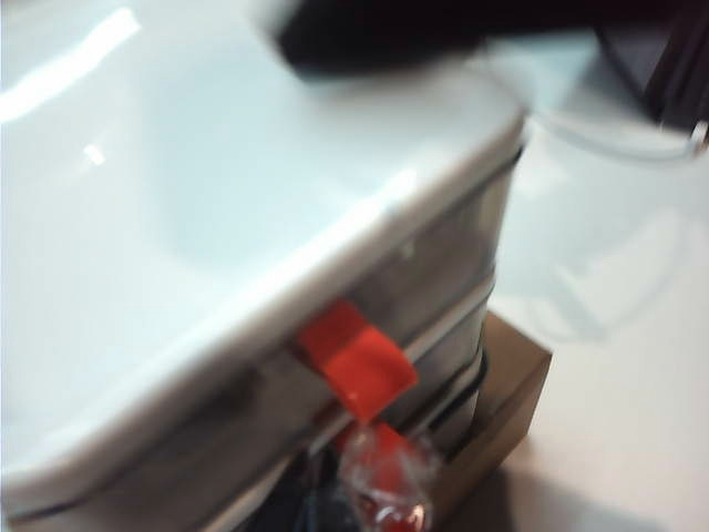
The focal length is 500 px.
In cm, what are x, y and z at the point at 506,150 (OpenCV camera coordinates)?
(3.3, -2.7, 11.6)

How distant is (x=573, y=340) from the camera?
0.354m

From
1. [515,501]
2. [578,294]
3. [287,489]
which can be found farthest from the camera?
[578,294]

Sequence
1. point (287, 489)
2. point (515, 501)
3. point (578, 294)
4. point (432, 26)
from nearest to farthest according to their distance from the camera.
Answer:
point (287, 489) < point (432, 26) < point (515, 501) < point (578, 294)

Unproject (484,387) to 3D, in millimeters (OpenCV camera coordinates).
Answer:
(58, 58, 243)

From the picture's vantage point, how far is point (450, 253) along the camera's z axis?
12.9 centimetres

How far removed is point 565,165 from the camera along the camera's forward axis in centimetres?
47.1

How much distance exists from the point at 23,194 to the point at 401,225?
8.6 centimetres

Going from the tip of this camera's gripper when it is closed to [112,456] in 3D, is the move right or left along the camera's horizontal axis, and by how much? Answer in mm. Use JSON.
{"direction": "left", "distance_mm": 31}

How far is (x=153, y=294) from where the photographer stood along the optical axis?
94 millimetres

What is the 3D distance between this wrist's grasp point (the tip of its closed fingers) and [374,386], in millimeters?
21

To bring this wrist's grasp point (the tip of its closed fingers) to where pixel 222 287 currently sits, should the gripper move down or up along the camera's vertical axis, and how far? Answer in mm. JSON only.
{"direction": "up", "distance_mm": 34}

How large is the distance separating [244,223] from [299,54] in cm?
4.6

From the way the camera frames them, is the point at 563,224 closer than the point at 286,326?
No

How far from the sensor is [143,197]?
0.110m

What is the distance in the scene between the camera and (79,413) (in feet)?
0.264

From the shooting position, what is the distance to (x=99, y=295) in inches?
3.74

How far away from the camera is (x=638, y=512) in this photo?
0.927ft

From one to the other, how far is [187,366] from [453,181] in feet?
0.214

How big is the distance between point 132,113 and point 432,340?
0.340 feet

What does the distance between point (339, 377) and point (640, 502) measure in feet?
0.870

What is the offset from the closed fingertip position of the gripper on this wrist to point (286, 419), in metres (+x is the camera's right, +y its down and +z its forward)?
(-0.009, -0.003, 0.022)

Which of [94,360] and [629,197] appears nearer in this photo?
[94,360]

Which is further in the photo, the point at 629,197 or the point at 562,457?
the point at 629,197

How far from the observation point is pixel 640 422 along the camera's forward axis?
31.4cm

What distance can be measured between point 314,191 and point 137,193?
0.040 m

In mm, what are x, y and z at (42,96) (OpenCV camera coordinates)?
(-89, -47, 140)
